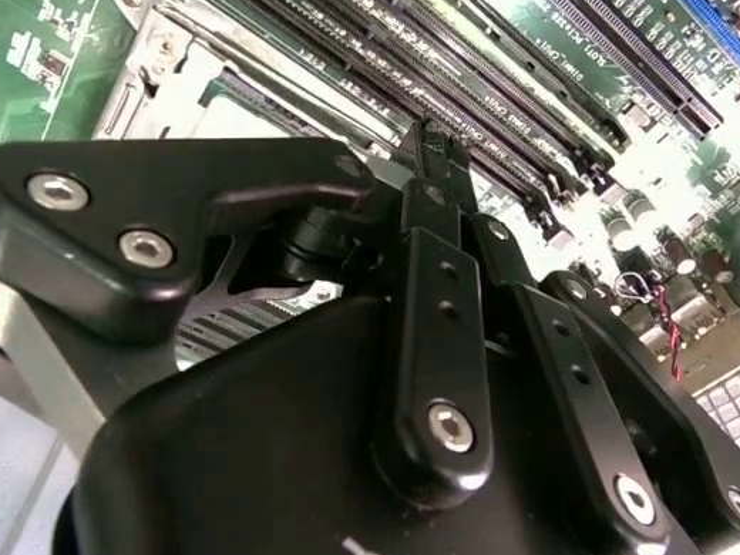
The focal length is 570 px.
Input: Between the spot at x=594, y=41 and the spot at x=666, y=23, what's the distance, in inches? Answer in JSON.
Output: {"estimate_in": 0.8}
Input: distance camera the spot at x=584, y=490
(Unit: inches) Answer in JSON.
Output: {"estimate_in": 2.9}
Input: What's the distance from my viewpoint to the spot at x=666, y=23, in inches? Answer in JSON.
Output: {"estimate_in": 5.9}
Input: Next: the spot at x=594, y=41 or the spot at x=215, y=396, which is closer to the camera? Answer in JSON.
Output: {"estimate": "spot at x=215, y=396"}
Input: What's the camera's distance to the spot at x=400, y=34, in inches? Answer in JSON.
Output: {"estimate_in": 5.9}
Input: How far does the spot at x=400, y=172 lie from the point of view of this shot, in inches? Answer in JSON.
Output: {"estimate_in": 5.8}
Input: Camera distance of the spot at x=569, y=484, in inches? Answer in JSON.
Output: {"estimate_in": 3.0}
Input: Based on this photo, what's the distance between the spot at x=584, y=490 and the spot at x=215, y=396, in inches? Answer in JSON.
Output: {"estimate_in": 1.9}
